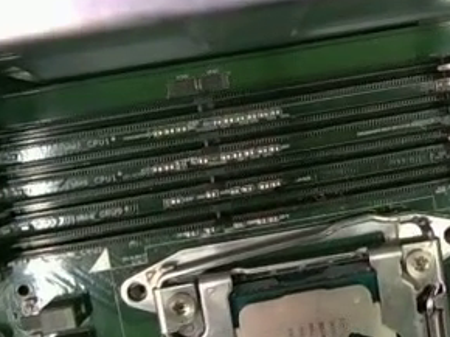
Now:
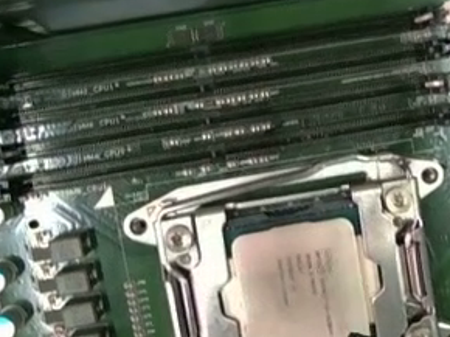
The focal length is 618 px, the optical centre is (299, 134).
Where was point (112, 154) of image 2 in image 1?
[108, 214]
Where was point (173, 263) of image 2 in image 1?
[174, 333]
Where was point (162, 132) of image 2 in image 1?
[162, 191]
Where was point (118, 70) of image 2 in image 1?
[114, 124]
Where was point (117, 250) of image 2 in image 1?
[114, 317]
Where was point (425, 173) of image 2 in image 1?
[448, 232]
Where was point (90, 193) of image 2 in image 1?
[84, 256]
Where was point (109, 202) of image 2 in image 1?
[105, 266]
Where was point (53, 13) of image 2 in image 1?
[42, 62]
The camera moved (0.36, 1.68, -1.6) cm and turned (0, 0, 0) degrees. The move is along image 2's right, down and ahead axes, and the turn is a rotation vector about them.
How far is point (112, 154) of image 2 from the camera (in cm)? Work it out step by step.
Match in image 1: (108, 214)
Lens distortion: small
Corrected for the turn = (108, 214) rotated by (0, 0, 0) degrees = (108, 214)
Shift in y = 214 − 154 = 60 px
Pixels from centre = 214 − 134 = 80 px
Depth = (focal length × move down − pixels from centre × move ahead) / shift = (618 × 1.68 − 80 × (-1.6)) / 60 = (1038.24 − (-128)) / 60 = 1166.24 / 60 = 19.4 cm
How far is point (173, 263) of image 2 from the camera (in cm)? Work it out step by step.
Match in image 1: (174, 333)
Lens distortion: small
Corrected for the turn = (174, 333) rotated by (0, 0, 0) degrees = (174, 333)
Shift in y = 333 − 263 = 70 px
Pixels from centre = 333 − 134 = 199 px
Depth = (focal length × move down − pixels from centre × move ahead) / shift = (618 × 1.68 − 199 × (-1.6)) / 70 = (1038.24 − (-318.4)) / 70 = 1356.64 / 70 = 19.4 cm
